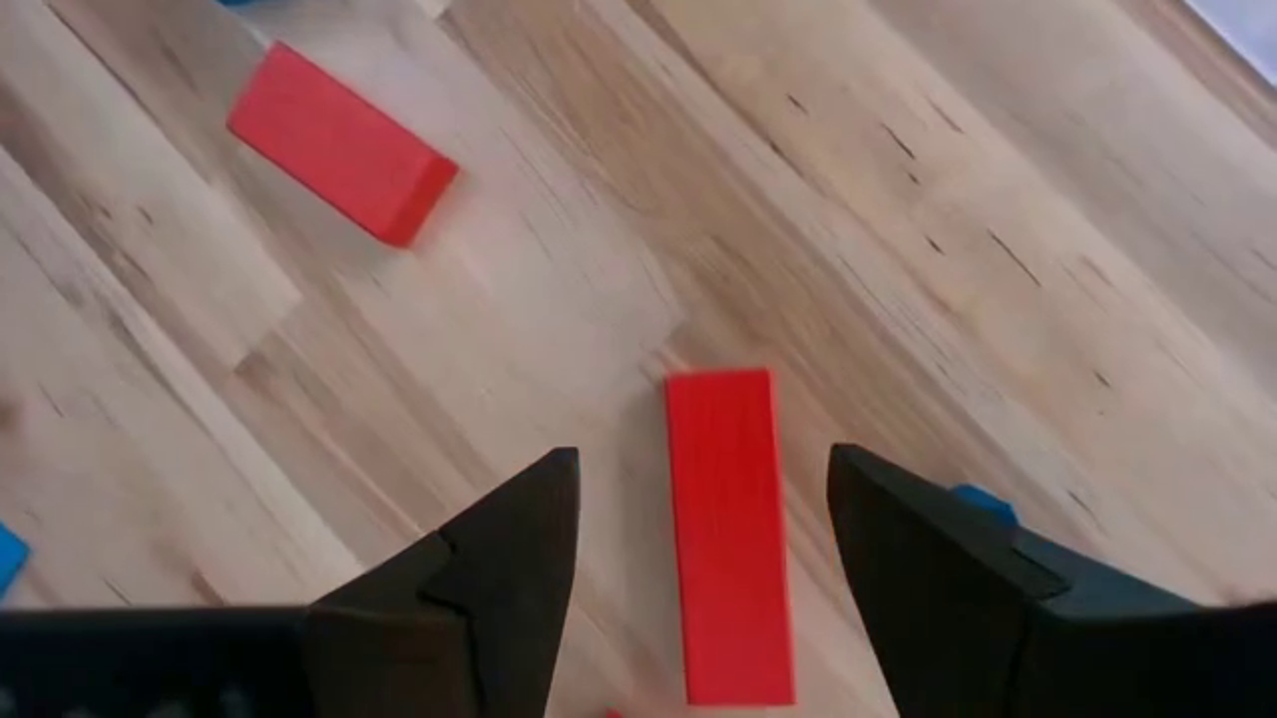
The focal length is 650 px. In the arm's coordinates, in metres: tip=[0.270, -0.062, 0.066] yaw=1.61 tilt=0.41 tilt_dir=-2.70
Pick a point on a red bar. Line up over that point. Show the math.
Red bar: at (723, 527)
Going straight down, the gripper lands at: (731, 437)
Offset right in the picture ≈ -0.002 m
Offset up in the picture ≈ -0.023 m
Picture right, in the arm's axes = (cos(yaw), sin(yaw)) = (cos(1.61), sin(1.61)) = (-0.039, 0.999)
Picture up, in the arm's axes = (-sin(yaw), cos(yaw)) = (-0.999, -0.039)
Move = offset right × picture right + offset up × picture up = -0.002 × (-0.039, 0.999) + (-0.023) × (-0.999, -0.039) = (0.023, -0.001) m
New position = tip + move = (0.270, -0.062) + (0.023, -0.001) = (0.293, -0.063) m
Length of the move = √(0.023² + (-0.001)²) = 0.023 m
Lined up to begin with (within 0.02 m)? 0.023 ≥ 0.02, so no
